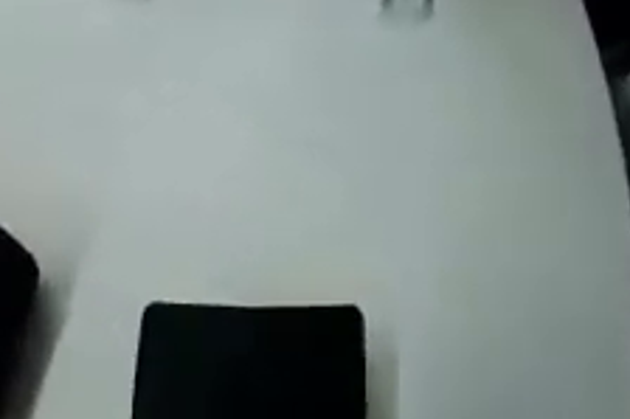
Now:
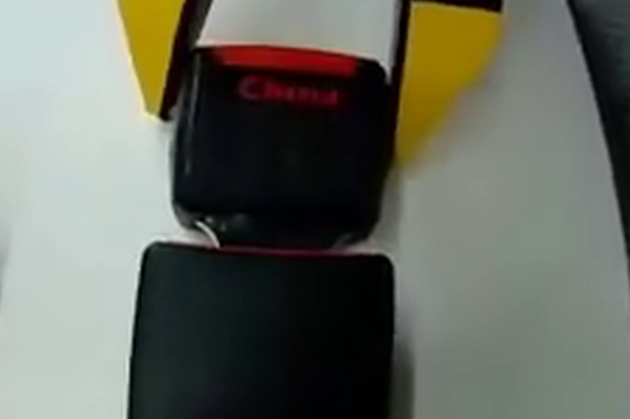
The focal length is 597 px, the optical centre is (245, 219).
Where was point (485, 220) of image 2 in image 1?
[518, 297]
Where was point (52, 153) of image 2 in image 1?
[128, 201]
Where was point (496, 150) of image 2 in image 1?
[534, 234]
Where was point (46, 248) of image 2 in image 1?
[112, 284]
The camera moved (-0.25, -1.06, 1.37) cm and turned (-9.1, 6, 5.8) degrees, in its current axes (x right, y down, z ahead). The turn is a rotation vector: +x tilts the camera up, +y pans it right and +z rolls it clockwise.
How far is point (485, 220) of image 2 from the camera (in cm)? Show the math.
In image 1: (518, 297)
Lens distortion: too large to triangulate
Depth ≈ 14.8 cm
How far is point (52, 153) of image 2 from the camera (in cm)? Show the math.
In image 1: (128, 201)
Lens distortion: too large to triangulate
Depth ≈ 15.7 cm
